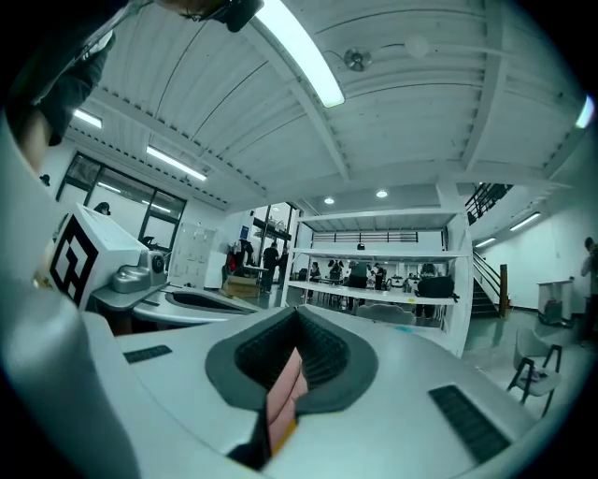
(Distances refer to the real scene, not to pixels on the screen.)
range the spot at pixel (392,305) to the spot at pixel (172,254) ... 4.6 meters
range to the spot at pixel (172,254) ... 2.9 meters
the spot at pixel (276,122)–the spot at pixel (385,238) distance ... 4.9 meters
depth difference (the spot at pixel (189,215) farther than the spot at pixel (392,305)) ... 1.9 meters
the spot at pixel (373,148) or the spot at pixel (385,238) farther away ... the spot at pixel (385,238)
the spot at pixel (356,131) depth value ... 1.5 meters
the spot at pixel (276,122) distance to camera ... 1.5 meters
